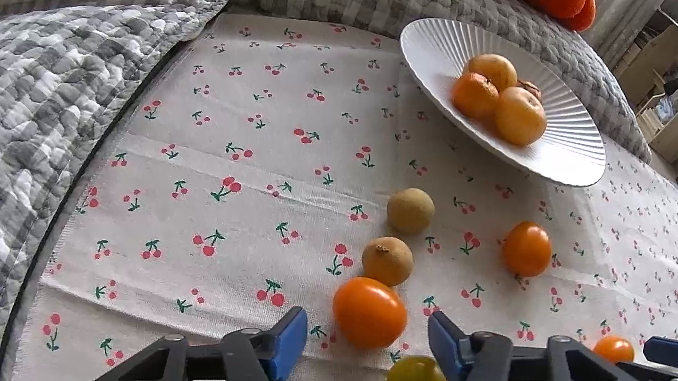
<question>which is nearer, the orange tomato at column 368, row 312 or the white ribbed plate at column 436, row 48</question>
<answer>the orange tomato</answer>
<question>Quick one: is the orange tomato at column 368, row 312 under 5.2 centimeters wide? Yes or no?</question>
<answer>yes</answer>
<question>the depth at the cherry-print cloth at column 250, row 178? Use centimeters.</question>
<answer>19.7 centimeters</answer>
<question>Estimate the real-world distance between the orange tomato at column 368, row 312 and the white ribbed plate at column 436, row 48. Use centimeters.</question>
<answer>25.2 centimeters</answer>
